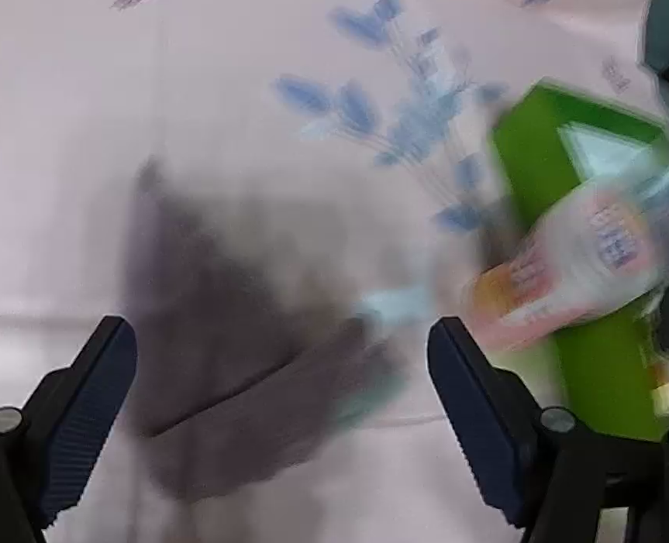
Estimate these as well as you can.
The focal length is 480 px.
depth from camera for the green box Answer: The depth is 26.1 centimeters.
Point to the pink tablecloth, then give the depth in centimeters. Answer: (211, 43), 30.6 centimeters
